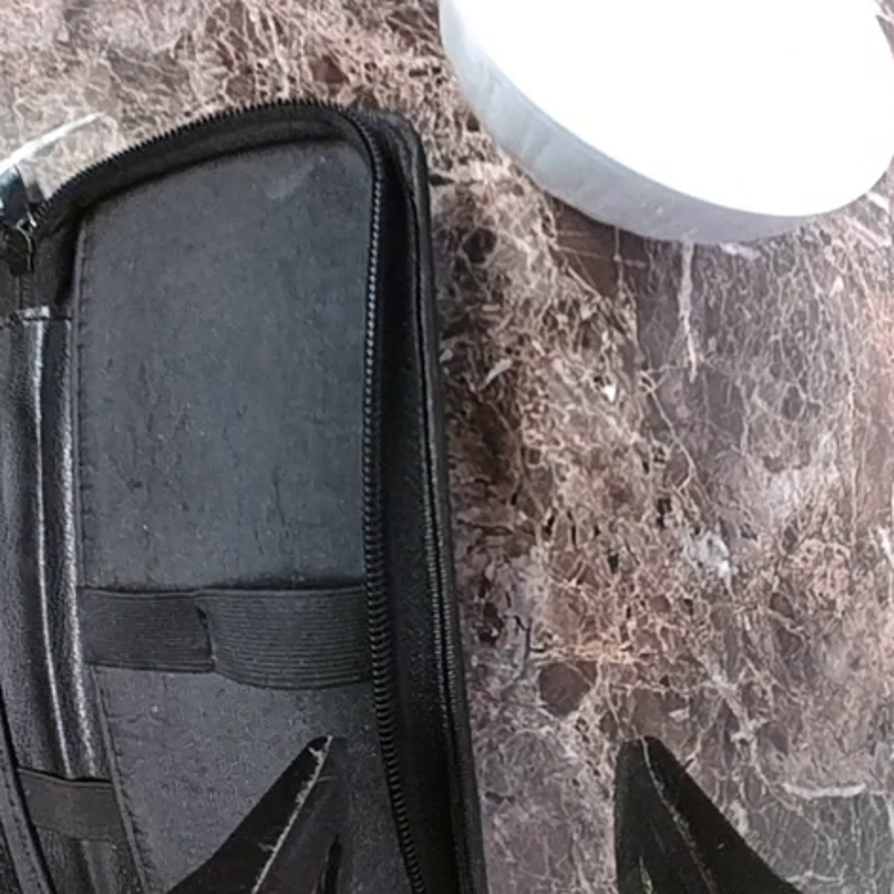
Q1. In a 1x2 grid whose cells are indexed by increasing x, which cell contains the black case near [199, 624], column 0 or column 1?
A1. column 0

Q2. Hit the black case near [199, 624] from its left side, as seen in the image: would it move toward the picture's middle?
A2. yes

